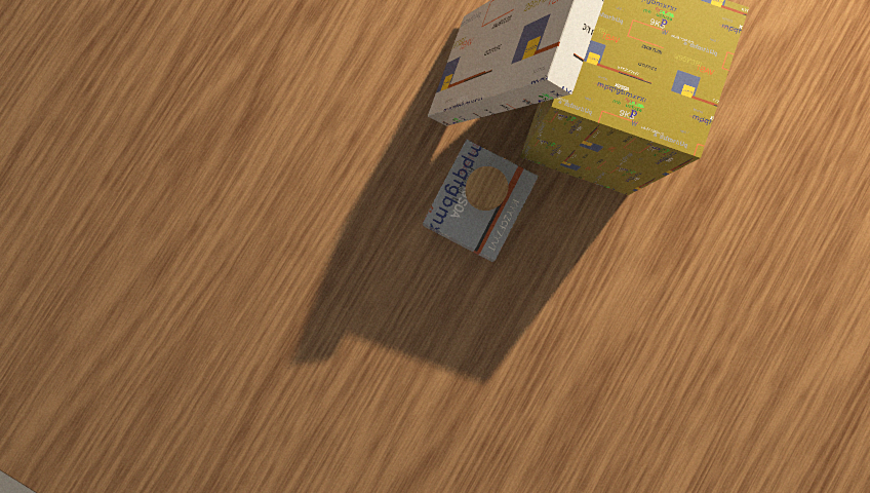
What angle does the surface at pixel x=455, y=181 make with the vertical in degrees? 90 degrees
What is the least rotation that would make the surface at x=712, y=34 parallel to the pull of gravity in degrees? 90 degrees
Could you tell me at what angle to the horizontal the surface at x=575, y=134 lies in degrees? 90 degrees
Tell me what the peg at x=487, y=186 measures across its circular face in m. 0.03 metres
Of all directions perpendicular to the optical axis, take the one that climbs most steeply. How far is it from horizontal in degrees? 5 degrees
